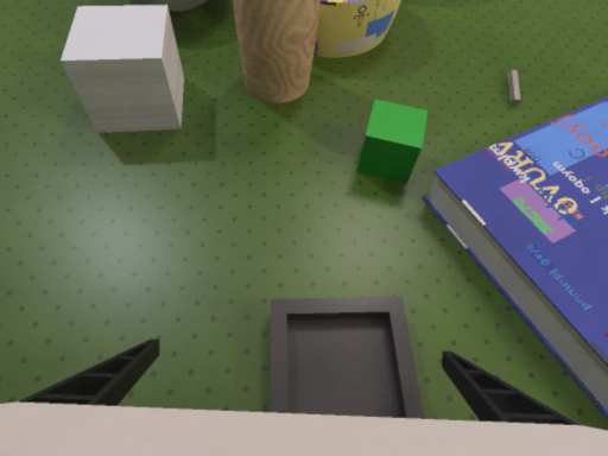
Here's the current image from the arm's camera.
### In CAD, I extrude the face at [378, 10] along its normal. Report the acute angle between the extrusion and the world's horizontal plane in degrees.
Approx. 5 degrees

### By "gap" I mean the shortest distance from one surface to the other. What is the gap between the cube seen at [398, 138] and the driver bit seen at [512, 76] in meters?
Approx. 0.083 m

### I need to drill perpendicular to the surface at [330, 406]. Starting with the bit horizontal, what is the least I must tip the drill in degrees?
Approx. 90 degrees

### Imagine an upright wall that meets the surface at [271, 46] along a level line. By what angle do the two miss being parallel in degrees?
Approx. 2 degrees

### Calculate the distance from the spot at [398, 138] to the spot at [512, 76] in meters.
Approx. 0.132 m

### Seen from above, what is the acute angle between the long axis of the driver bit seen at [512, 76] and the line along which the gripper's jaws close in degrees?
Approx. 80 degrees

